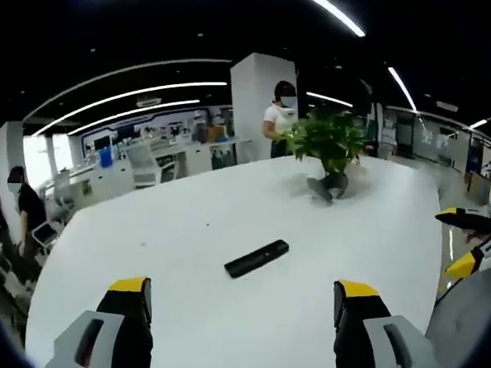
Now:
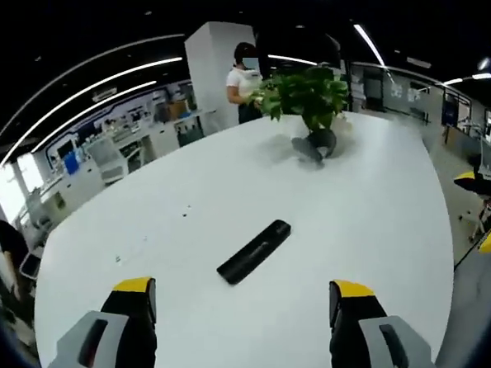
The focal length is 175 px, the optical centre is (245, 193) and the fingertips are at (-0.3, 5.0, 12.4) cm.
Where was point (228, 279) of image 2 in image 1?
[232, 274]
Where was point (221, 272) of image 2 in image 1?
[227, 268]
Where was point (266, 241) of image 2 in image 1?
[268, 252]
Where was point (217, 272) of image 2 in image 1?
[224, 267]
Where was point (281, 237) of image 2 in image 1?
[280, 252]
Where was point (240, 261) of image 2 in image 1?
[244, 263]
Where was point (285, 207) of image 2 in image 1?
[289, 232]
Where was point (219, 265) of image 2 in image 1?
[226, 262]
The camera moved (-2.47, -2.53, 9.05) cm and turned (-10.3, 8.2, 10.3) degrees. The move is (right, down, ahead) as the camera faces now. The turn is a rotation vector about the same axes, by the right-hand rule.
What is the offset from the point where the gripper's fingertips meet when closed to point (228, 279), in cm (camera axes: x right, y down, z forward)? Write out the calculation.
In image 1: (232, 274)
Lens distortion: small
With the camera's turn undone = (232, 274) rotated by (10.3, -8.2, -10.3) degrees = (219, 242)
Parallax in y = 242 - 279 = -37 px
Pixels from centre = 242 - 193 = 49 px
Depth = (focal length * move down - pixels from centre * move ahead) / parallax = (175 * (-2.53) - 49 * 9.05) / (-37) = (-442.75 - 443.45) / (-37) = -886.2 / (-37) = 24.0 cm
Right of the camera: about -2.5 cm
Down from the camera: about 13.0 cm
From the fingertips = (right, down, depth) - fingertips = (-2.5, 13.0, 24.0) - (-0.3, 5.0, 12.4) = (-2.2, 8.0, 11.6) cm
Between the fingers? no
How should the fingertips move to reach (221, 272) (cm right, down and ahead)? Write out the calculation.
In image 1: (227, 268)
Lens distortion: small
With the camera's turn undone = (227, 268) rotated by (10.3, -8.2, -10.3) degrees = (214, 238)
Parallax in y = 238 - 272 = -34 px
Pixels from centre = 238 - 193 = 45 px
Depth = (focal length * move down - pixels from centre * move ahead) / parallax = (175 * (-2.53) - 45 * 9.05) / (-34) = (-442.75 - 407.25) / (-34) = -850 / (-34) = 25.0 cm
Right of the camera: about -3.7 cm
Down from the camera: about 12.3 cm
From the fingertips = (right, down, depth) - fingertips = (-3.7, 12.3, 25.0) - (-0.3, 5.0, 12.4) = (-3.4, 7.3, 12.6) cm
Between the fingers? no
